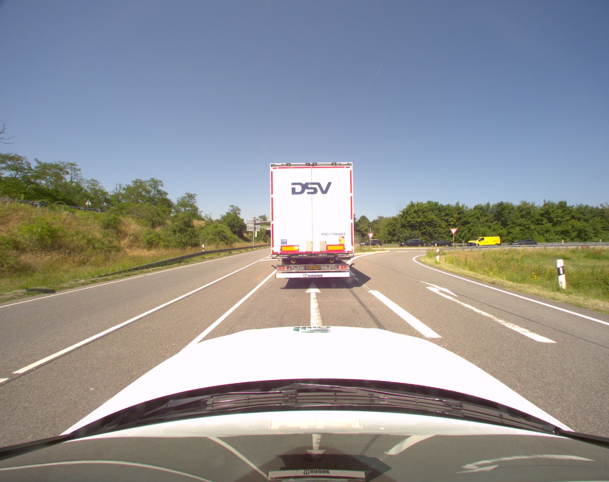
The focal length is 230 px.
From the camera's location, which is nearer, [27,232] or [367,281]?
[367,281]

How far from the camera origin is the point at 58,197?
91.9 feet

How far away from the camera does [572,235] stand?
161ft

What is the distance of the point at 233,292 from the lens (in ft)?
22.9

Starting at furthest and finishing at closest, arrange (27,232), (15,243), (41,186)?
(41,186) → (27,232) → (15,243)

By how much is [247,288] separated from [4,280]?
10877 millimetres

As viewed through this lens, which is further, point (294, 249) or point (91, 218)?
point (91, 218)

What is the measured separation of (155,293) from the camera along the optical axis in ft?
22.8

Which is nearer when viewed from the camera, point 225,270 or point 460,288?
point 460,288

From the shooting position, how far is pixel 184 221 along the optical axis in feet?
111

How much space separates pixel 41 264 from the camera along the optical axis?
1146cm

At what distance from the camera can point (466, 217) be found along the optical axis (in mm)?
55052

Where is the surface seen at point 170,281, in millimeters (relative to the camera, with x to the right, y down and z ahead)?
(-5583, 1655, 9206)

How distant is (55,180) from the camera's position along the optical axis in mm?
29354

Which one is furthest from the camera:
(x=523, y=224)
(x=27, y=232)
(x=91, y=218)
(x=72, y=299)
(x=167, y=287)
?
(x=523, y=224)

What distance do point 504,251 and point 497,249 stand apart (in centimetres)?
93

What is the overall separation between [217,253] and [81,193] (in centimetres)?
3093

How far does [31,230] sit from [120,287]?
9.85 metres

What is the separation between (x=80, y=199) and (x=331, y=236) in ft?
148

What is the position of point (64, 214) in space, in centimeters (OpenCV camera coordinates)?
(-1971, -201, 1840)

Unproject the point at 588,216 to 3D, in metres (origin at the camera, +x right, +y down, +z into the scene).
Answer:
(63.59, -5.17, 51.72)

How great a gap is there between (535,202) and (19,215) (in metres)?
89.6

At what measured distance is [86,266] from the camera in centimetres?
1342
